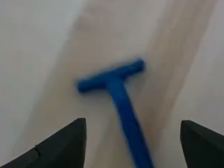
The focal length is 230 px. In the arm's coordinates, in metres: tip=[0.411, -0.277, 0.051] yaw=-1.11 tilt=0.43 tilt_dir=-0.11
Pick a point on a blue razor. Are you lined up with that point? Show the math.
Blue razor: at (125, 111)
Spot straight below the gripper: (118, 120)
Error right in the image ~ 0.005 m
Error up in the image ~ 0.005 m
Image right, in the arm's axes = (cos(yaw), sin(yaw)) = (cos(-1.11), sin(-1.11)) = (0.445, -0.896)
Image up, in the arm's axes = (-sin(yaw), cos(yaw)) = (0.896, 0.445)
Move = error right * image right + error up * image up = 0.005 * (0.445, -0.896) + 0.005 * (0.896, 0.445) = (0.007, -0.002) m
New position = tip + move = (0.411, -0.277) + (0.007, -0.002) = (0.418, -0.279) m
Length of the move = sqrt(0.007**2 + (-0.002)**2) = 0.007 m
Lined up (within 0.02 m)? 0.007 < 0.02, so yes
